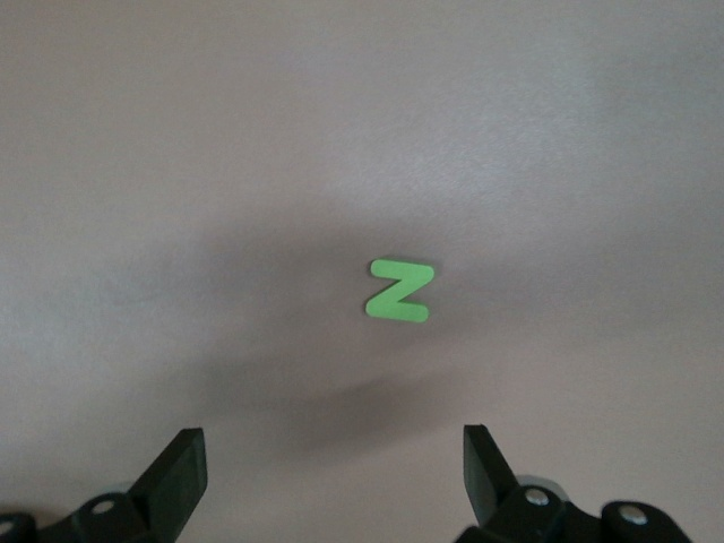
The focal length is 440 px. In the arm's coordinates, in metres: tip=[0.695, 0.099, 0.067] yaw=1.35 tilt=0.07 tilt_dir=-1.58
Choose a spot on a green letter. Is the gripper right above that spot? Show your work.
Green letter: pixel (413, 276)
Spot straight below the gripper: (351, 367)
Error right in the image ≈ 0.033 m
Error up in the image ≈ 0.050 m
Image right, in the arm's axes = (cos(yaw), sin(yaw)) = (cos(1.35), sin(1.35)) = (0.219, 0.976)
Image up, in the arm's axes = (-sin(yaw), cos(yaw)) = (-0.976, 0.219)
Move = error right × image right + error up × image up = 0.033 × (0.219, 0.976) + 0.050 × (-0.976, 0.219) = (-0.042, 0.043) m
Goal = tip + move = (0.695, 0.099) + (-0.042, 0.043) = (0.653, 0.142) m
Length of the move = √((-0.042)² + 0.043²) = 0.060 m
Lined up (within 0.02 m)? 0.060 ≥ 0.02, so no
